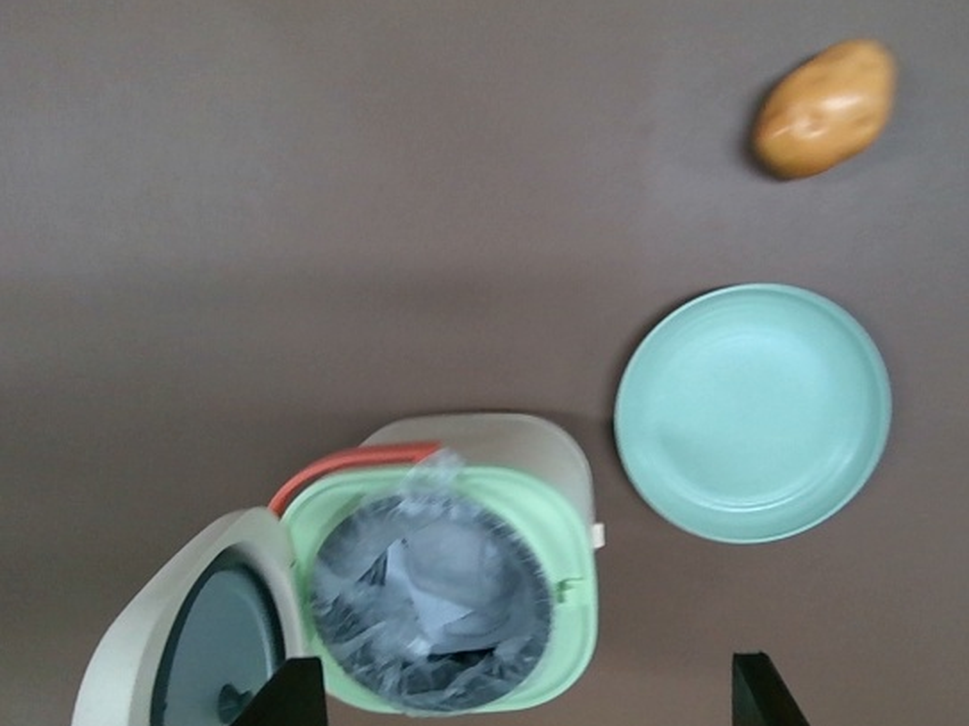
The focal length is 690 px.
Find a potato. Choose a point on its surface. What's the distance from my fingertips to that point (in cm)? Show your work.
Where the fingertips would meet: pixel (535, 647), depth: about 15.5 cm
Potato: pixel (823, 109), depth: about 42.7 cm
Forward = object depth - fingertip depth = 42.7 - 15.5 = 27.2 cm
Right of the fingertips: about 16.3 cm
Down from the fingertips: about -24.2 cm
Straight-line distance = sqrt(forward^2 + right^2 + down^2) = sqrt(27.2^2 + 16.3^2 + (-24.2)^2) = 39.9 cm
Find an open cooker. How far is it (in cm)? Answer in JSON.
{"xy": [573, 573], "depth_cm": 38.2}
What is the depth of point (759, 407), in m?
0.529
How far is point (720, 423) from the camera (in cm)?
53.3
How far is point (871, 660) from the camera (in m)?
0.588
